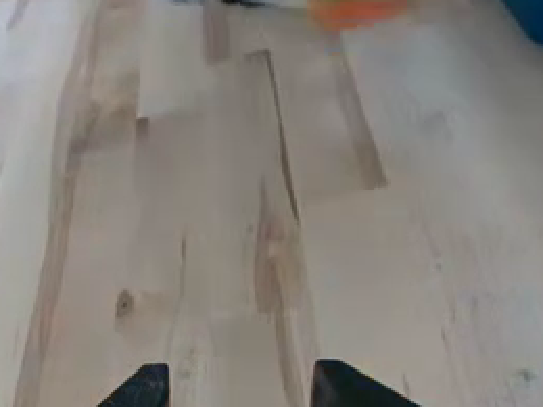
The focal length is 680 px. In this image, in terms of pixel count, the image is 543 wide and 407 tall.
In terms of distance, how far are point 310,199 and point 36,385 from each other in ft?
0.509

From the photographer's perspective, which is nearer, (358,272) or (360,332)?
(360,332)

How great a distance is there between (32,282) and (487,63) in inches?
10.50

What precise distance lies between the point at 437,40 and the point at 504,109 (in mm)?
78

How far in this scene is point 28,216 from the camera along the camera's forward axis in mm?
373

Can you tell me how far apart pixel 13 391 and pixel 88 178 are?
0.475ft

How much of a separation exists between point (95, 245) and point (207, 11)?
0.240 meters

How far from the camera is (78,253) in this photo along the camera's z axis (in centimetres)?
33.9

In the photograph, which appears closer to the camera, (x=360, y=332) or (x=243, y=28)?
(x=360, y=332)

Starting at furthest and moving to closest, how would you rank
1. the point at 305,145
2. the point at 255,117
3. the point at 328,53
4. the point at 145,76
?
the point at 145,76 > the point at 328,53 > the point at 255,117 > the point at 305,145

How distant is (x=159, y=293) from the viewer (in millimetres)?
307

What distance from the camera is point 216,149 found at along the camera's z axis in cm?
38.2

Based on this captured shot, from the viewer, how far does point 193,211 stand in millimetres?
345

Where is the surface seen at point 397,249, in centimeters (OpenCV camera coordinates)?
(5.3, 2.0, 30.0)

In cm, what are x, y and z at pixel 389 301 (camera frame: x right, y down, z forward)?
(4.7, 4.0, 27.9)

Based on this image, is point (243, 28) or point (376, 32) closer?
point (376, 32)

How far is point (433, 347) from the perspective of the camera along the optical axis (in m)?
0.259

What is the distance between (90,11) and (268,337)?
388mm

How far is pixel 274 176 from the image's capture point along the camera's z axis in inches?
13.92

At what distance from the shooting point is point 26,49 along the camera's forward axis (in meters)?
0.540

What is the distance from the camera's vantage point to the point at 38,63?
516 mm

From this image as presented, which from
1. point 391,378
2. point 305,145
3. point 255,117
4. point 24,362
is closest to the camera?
point 391,378

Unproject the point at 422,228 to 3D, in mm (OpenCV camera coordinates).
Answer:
(64, 12, 306)
